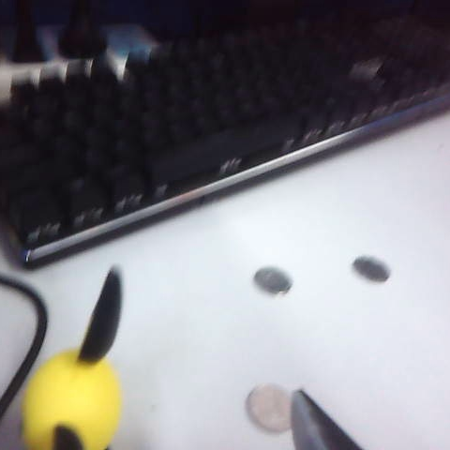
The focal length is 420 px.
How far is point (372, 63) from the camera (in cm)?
35.3
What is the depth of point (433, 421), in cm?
16.6
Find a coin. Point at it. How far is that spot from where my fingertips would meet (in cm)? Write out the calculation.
Where the fingertips would meet: pixel (125, 396), depth ≈ 9.5 cm
Coin: pixel (268, 400), depth ≈ 16.7 cm
Forward = object depth - fingertip depth = 16.7 - 9.5 = 7.2 cm
Right of the fingertips ≈ 4.9 cm
Down from the fingertips ≈ 3.1 cm
Straight-line distance = √(forward² + right² + down²) = √(7.2² + 4.9² + 3.1²) = 9.2 cm
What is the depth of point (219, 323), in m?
0.193
